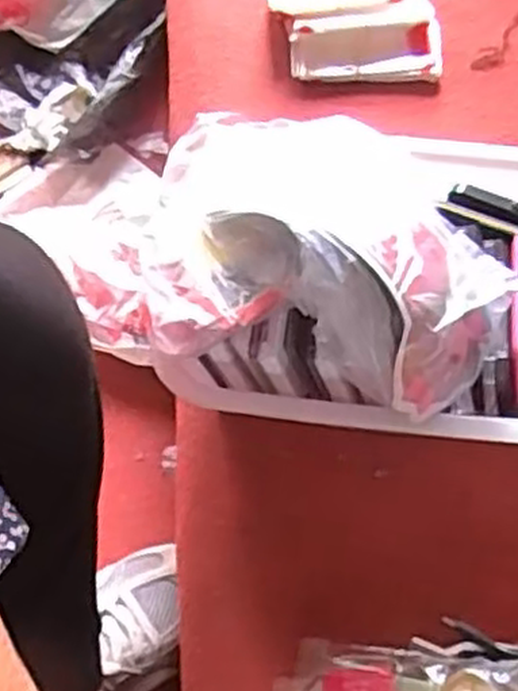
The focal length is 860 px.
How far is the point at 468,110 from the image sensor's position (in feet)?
2.34

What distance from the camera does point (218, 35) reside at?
0.77m

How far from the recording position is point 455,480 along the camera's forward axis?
55.0 centimetres

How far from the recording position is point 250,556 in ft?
1.79

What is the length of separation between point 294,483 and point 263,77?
14.35 inches

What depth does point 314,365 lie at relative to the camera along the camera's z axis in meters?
0.51

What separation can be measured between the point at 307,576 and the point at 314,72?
16.48 inches

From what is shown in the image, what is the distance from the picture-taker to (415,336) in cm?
45.1

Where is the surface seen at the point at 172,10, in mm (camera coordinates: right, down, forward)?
(-82, -318, 807)

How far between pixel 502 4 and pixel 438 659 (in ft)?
1.86

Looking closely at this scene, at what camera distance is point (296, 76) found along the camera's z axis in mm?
727

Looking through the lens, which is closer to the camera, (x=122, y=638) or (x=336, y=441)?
(x=336, y=441)

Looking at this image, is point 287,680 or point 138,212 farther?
point 138,212

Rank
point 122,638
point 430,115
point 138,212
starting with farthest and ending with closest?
point 138,212 → point 430,115 → point 122,638

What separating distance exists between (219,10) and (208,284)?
1.308 ft

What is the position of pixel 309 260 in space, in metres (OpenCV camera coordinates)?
(0.027, -0.046, 0.459)

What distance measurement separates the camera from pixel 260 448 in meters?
0.56

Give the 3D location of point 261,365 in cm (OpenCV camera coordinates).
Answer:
(0.2, 1.2, 51.7)

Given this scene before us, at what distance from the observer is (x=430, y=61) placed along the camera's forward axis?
714 millimetres

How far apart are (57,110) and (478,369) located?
1.996 ft

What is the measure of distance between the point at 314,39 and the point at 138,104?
0.912 ft

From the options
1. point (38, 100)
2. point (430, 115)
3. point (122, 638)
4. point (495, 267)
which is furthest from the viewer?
point (38, 100)
